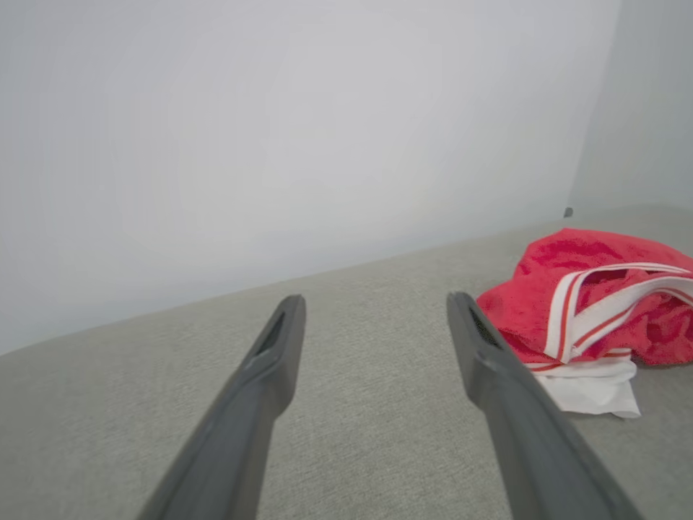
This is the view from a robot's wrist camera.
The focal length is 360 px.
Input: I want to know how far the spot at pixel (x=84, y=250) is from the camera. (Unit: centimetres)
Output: 44.4
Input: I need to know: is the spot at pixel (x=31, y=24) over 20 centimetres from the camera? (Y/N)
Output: Y
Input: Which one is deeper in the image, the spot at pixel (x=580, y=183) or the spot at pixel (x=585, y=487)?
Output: spot at pixel (x=580, y=183)
